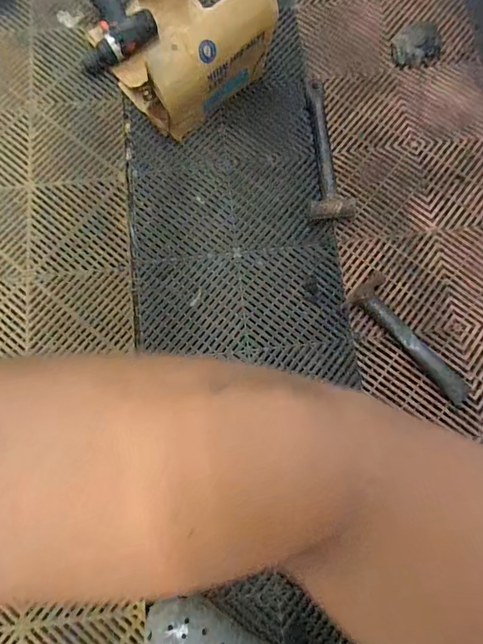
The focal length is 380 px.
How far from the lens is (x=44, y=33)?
851 millimetres

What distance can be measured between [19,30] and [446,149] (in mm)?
975

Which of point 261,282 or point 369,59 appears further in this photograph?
point 369,59

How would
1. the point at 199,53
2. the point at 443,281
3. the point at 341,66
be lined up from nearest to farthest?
the point at 199,53 < the point at 443,281 < the point at 341,66

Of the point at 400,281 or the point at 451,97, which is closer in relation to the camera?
the point at 400,281

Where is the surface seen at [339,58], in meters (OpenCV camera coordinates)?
(0.219, -0.589, 0.845)

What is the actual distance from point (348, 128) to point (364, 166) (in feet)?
0.323

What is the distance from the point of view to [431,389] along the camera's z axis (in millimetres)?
690

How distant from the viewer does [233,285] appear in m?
0.738

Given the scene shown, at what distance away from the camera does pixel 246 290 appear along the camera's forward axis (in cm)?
73.5

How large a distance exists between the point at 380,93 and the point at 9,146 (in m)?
0.806

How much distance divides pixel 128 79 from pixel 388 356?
789mm

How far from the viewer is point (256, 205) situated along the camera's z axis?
2.541ft

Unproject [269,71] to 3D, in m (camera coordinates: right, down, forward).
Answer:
(0.063, -0.560, 0.843)

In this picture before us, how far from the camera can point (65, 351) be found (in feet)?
2.312

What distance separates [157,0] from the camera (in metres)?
0.830

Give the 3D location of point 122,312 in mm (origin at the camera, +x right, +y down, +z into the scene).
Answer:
(-229, -18, 725)

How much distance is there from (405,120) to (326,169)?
0.748ft

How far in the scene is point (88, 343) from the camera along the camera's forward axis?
0.710 metres

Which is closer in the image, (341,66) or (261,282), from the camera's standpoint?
(261,282)

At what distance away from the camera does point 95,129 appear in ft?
2.669

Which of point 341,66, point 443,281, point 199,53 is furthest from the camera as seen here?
point 341,66

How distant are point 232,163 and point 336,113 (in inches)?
10.16
